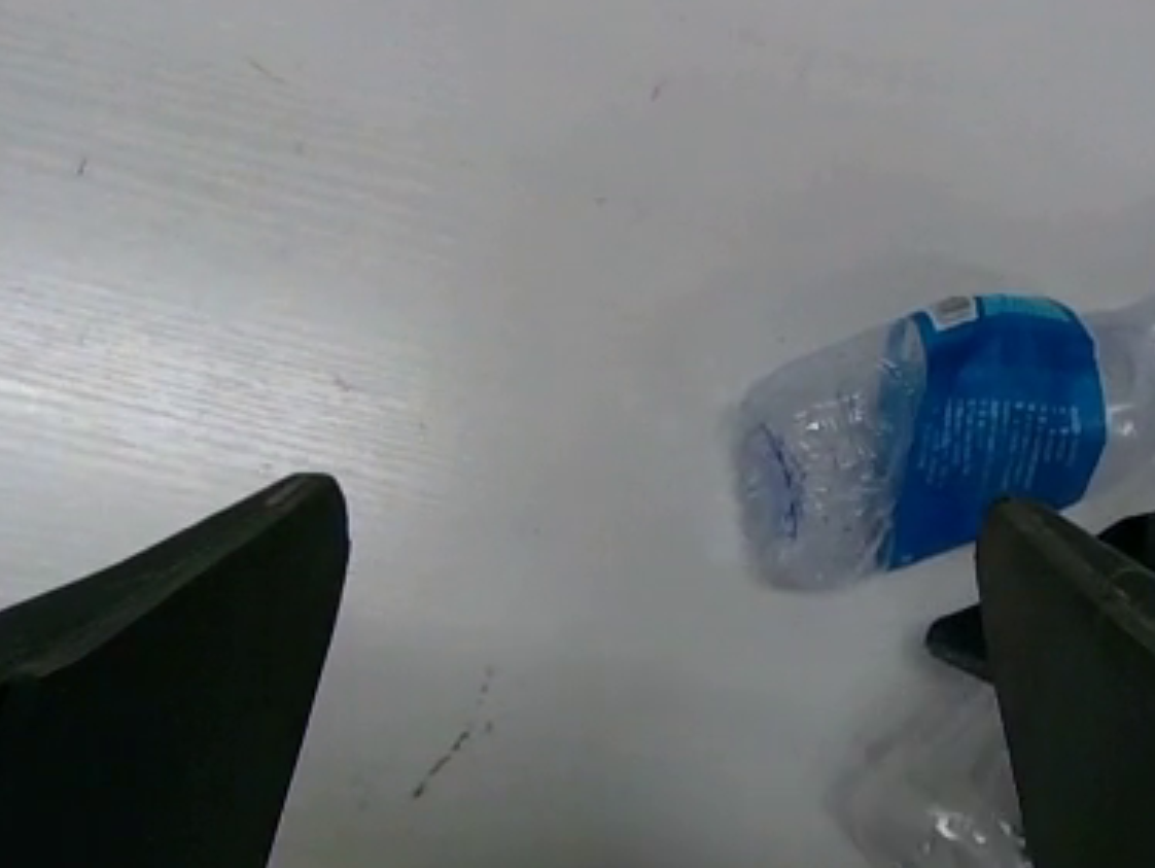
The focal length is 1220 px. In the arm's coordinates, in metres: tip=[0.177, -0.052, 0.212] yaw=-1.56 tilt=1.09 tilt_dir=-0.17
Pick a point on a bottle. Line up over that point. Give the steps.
Bottle: at (878, 443)
Spot straight below the gripper: (449, 556)
Gap right in the picture ≈ 0.110 m
Gap up in the picture ≈ 0.031 m
Picture right, in the arm's axes = (cos(yaw), sin(yaw)) = (cos(-1.56), sin(-1.56)) = (0.011, -1.000)
Picture up, in the arm's axes = (-sin(yaw), cos(yaw)) = (1.000, 0.011)
Move = gap right * picture right + gap up * picture up = 0.110 * (0.011, -1.000) + 0.031 * (1.000, 0.011) = (0.032, -0.110) m
Target = tip + move = (0.177, -0.052) + (0.032, -0.110) = (0.209, -0.162) m
Length of the move = sqrt(0.032^2 + (-0.110)^2) = 0.115 m
Lined up before the move (within 0.02 m)? 0.115 >= 0.02, so no
